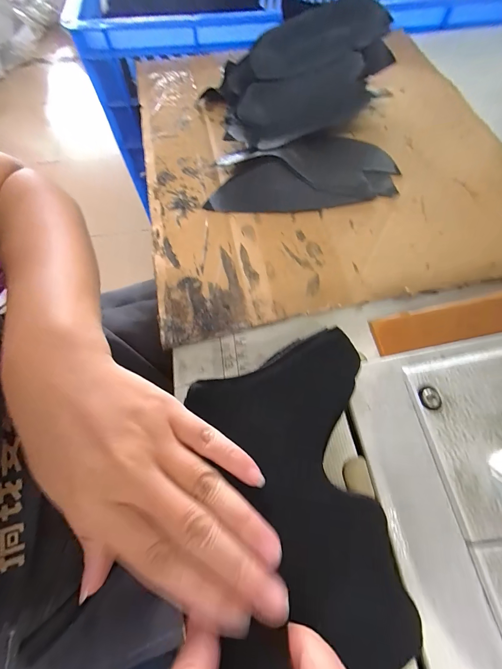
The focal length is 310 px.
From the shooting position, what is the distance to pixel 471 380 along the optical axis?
0.644ft

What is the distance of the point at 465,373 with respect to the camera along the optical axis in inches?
7.84

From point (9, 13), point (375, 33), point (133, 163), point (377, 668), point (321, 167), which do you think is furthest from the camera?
point (9, 13)

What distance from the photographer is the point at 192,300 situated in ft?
0.793

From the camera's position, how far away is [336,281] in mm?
248

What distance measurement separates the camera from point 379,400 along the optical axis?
8.26 inches

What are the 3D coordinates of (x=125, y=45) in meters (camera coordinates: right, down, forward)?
(-0.162, -0.373, 0.402)

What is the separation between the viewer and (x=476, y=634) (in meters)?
0.157

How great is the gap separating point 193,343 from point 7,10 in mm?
2712

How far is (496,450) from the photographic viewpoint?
0.585 feet

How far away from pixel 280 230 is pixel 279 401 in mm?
153

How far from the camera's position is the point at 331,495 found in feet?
0.645

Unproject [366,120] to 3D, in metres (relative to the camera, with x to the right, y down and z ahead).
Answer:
(0.121, -0.224, 0.327)

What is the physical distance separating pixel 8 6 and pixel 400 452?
2863 mm

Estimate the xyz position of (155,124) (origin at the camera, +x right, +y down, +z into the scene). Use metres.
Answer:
(-0.104, -0.228, 0.339)

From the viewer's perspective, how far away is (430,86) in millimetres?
356

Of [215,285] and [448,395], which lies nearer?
[448,395]

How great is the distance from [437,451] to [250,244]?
0.200m

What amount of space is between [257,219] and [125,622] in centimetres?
38.7

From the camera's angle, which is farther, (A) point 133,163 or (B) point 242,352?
(A) point 133,163

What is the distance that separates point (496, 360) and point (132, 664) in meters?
0.380

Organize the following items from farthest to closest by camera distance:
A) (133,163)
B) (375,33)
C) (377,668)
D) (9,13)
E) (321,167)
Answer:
(9,13) > (133,163) > (375,33) > (321,167) > (377,668)

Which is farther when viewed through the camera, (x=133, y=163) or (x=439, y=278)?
(x=133, y=163)
